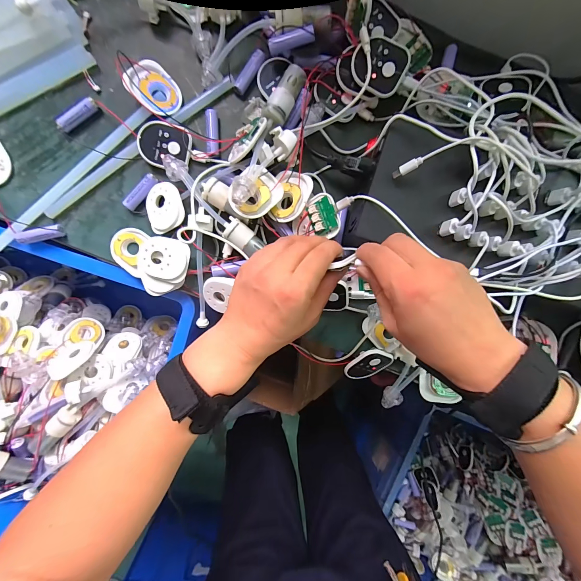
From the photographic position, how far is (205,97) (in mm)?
335

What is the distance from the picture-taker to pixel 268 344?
229 mm

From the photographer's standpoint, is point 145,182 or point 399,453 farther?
point 399,453

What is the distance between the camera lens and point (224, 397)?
23.0cm

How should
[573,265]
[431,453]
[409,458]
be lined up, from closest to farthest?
1. [573,265]
2. [409,458]
3. [431,453]

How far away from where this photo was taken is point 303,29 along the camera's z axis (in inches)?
11.77

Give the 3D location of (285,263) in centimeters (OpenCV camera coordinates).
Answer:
(-0.3, -2.0, 22.1)

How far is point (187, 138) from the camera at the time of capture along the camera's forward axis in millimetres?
331

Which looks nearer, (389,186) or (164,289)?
(389,186)

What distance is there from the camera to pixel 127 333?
44.9 centimetres

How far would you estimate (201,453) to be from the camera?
44.02 inches

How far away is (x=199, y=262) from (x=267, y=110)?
0.181m

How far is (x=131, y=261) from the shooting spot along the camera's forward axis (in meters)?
0.350

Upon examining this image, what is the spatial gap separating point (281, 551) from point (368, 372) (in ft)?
1.059

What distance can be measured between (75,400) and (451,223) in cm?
45.9

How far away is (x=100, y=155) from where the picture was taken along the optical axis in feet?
1.092

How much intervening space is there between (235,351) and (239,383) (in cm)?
2.8

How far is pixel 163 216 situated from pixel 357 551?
0.566 m

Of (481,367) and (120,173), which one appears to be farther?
(120,173)

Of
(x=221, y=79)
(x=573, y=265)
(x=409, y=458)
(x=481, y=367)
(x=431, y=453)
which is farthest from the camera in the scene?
(x=431, y=453)

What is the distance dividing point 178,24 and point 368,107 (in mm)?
246

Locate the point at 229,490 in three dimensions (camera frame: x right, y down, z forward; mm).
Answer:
(-134, 440, 637)

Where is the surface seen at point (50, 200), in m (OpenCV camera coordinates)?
(-0.284, -0.107, 0.343)
